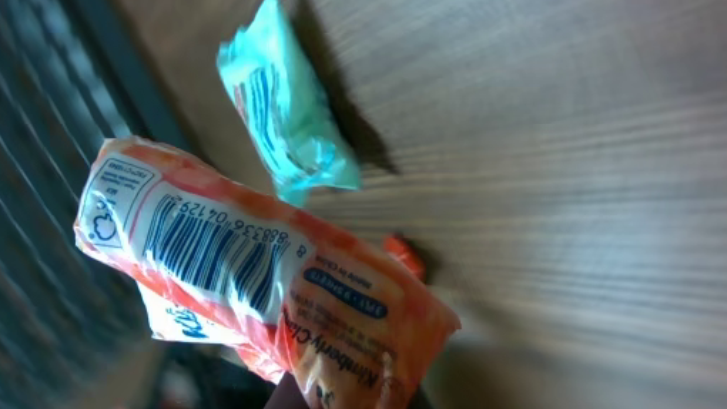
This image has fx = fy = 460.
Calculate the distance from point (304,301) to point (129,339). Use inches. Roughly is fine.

14

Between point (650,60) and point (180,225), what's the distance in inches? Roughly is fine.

6

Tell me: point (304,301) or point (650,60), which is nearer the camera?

point (304,301)

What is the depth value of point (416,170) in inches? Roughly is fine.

10

